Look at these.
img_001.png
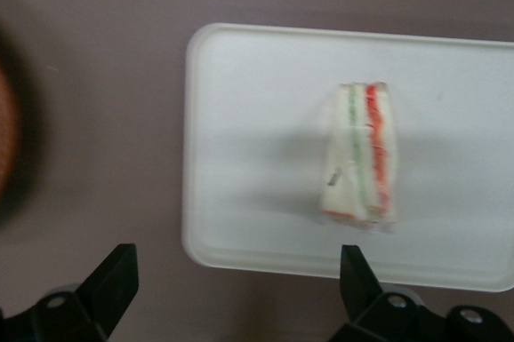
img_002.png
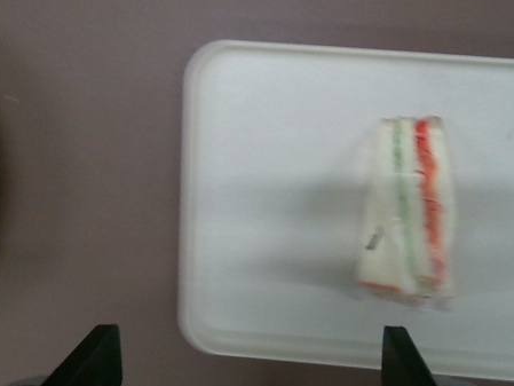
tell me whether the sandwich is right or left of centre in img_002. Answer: Right
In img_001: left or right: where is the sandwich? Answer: Right
